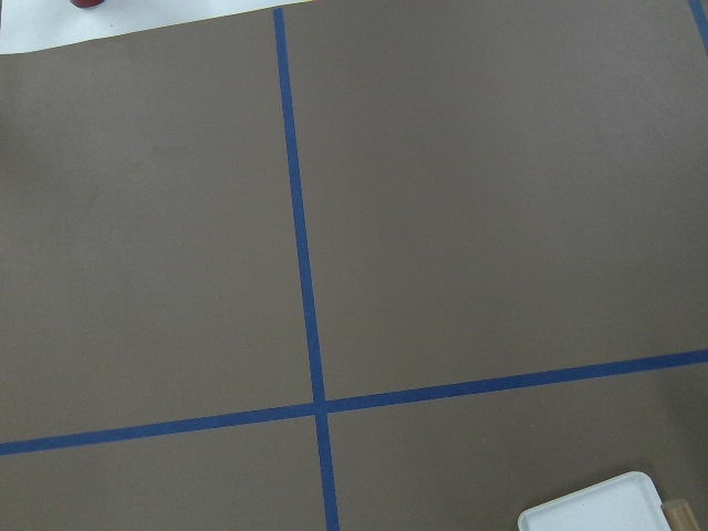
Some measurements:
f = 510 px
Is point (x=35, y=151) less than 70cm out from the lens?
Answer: yes
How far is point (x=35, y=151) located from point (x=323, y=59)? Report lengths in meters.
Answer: 0.299m
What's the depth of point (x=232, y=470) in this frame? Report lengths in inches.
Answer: 16.5in
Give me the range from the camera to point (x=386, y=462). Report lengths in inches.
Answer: 16.2in
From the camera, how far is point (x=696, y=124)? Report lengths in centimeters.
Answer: 45.8cm
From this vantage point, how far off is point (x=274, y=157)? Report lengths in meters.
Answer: 0.485m
